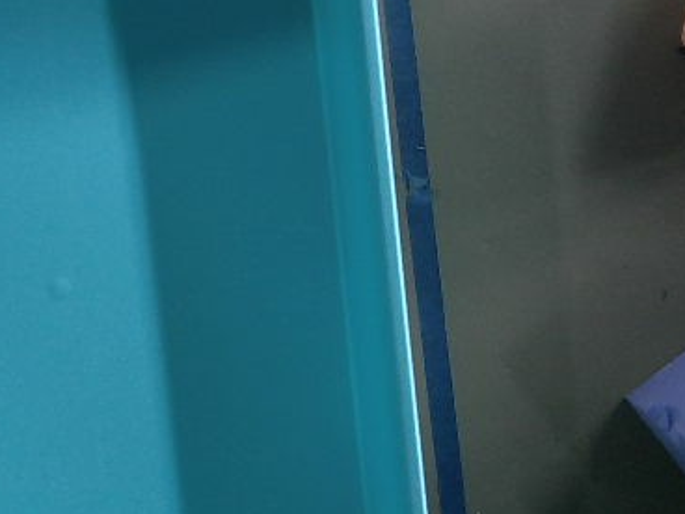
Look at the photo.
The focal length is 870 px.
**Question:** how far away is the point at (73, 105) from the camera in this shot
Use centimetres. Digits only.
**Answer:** 32.6

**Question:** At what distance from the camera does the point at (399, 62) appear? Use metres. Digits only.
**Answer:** 0.333

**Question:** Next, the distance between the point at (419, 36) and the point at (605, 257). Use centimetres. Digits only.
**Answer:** 11.1

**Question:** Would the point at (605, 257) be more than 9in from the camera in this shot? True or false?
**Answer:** true

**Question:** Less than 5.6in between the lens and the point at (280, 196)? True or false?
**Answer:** false

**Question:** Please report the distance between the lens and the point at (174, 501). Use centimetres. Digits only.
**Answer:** 34.4

